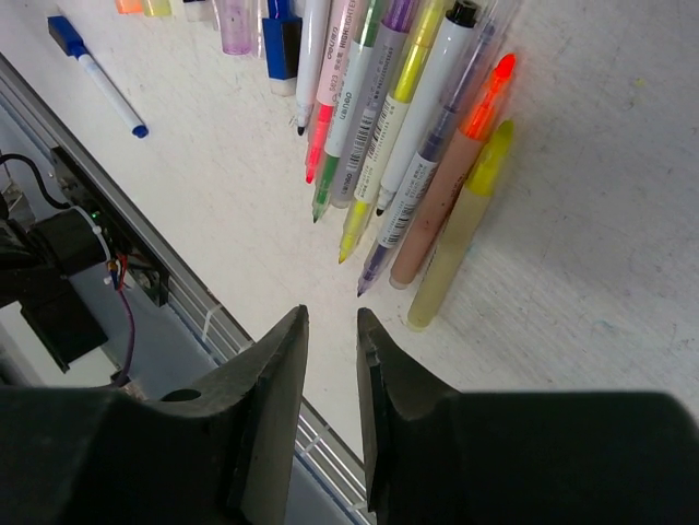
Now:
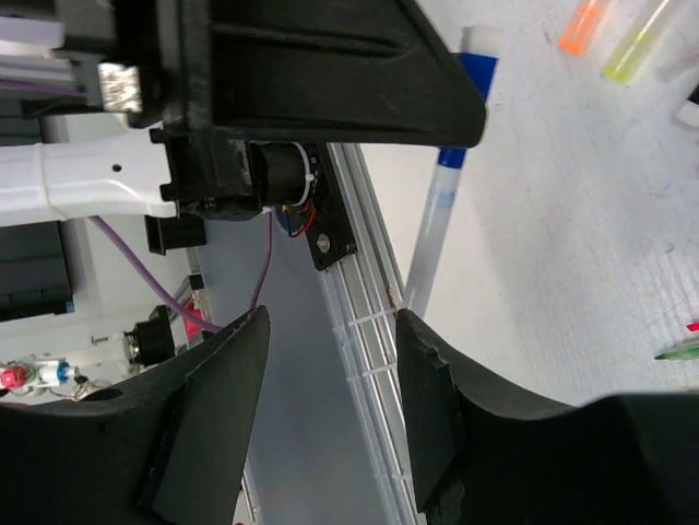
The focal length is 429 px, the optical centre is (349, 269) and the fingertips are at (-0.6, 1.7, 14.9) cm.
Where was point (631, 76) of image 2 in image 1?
[169, 6]
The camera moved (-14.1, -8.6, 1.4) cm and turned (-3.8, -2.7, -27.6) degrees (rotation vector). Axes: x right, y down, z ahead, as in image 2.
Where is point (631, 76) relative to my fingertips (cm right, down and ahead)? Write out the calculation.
Match in image 1: (169, 6)
Lens distortion: small
Corrected for the turn = (169, 6) rotated by (3.8, 2.7, 27.6) degrees = (337, -83)
Disparity in x = 337 - 631 = -294 px
Pixels from centre = 337 - 349 = -12 px
Depth = (focal length * move right - pixels from centre * move ahead) / disparity = (429 * (-14.1) - (-12) * 1.4) / (-294) = (-6048.9 - (-16.8)) / (-294) = -6032.1 / (-294) = 20.5 cm
Right of the camera: about 13.7 cm
Down from the camera: about -9.3 cm
Offset = (right, down, depth) - fingertips = (13.7, -9.3, 20.5) - (-0.6, 1.7, 14.9) = (14.3, -11.0, 5.6) cm
Is that point where the fingertips would close? no
